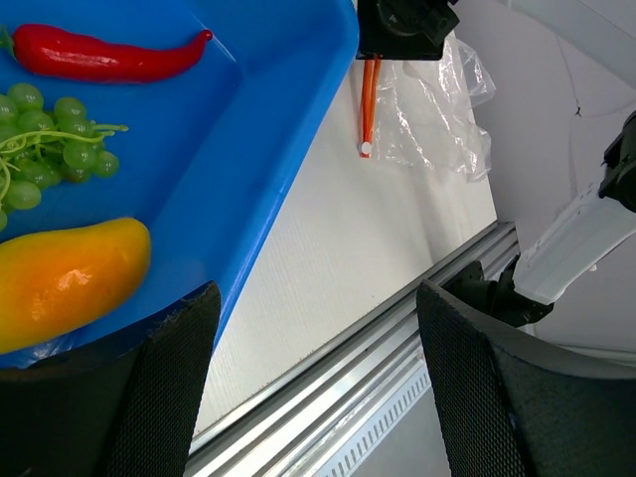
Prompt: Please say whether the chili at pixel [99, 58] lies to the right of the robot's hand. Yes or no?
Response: no

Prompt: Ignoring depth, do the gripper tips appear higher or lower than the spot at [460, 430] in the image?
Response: higher

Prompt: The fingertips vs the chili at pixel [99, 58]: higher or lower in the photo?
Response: lower

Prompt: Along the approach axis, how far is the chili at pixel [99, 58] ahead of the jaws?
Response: 190 mm

